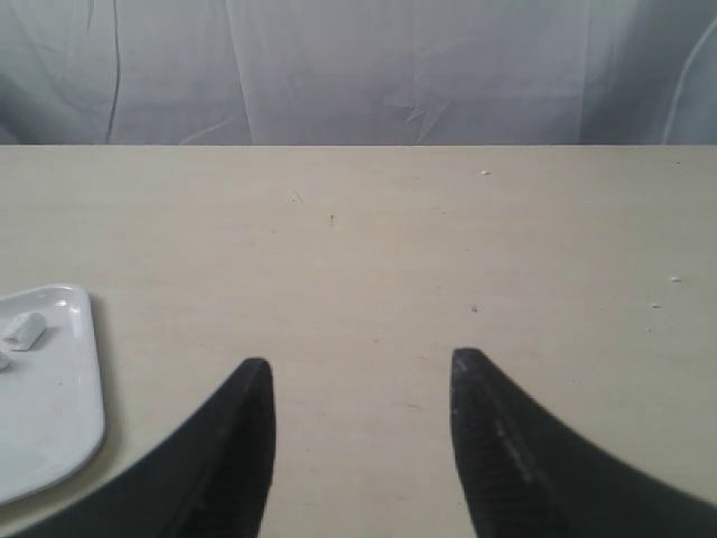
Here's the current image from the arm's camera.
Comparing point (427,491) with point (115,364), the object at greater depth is point (115,364).
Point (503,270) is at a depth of 456 mm.
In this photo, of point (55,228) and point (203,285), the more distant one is point (55,228).
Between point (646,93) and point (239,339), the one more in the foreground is point (239,339).
